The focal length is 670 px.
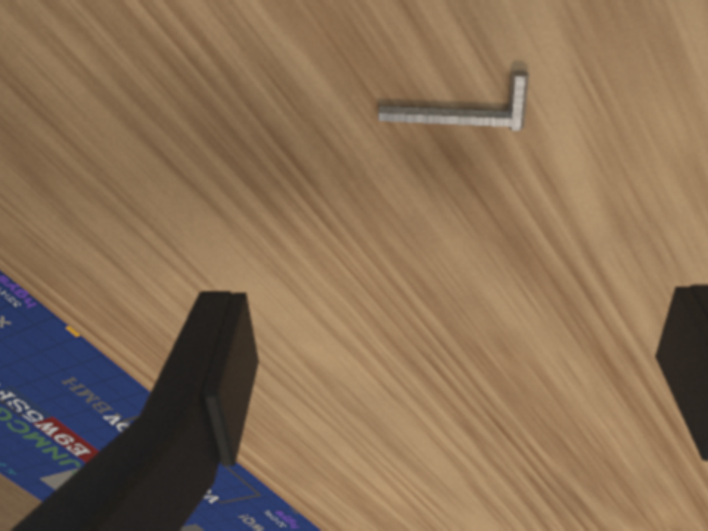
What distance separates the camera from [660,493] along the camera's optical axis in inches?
9.85

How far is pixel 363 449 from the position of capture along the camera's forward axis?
27.0 cm

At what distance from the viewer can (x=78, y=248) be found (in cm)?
22.5

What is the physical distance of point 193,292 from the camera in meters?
0.23

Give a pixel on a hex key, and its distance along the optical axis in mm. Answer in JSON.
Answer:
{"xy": [469, 117], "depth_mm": 160}

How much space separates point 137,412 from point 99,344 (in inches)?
1.67

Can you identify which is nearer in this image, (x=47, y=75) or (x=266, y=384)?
(x=47, y=75)

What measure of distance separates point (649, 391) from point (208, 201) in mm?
152

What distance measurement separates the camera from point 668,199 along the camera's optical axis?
167mm

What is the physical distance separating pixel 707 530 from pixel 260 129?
0.760 ft

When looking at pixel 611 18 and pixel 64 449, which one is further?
pixel 64 449

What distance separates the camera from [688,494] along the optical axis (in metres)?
0.25

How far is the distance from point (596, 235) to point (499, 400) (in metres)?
0.08

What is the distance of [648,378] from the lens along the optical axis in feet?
0.69

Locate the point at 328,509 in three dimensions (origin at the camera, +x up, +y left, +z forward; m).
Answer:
(-0.112, 0.012, 0.309)

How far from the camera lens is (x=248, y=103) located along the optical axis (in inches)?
6.90

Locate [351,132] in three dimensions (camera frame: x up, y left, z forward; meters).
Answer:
(0.035, 0.001, 0.174)
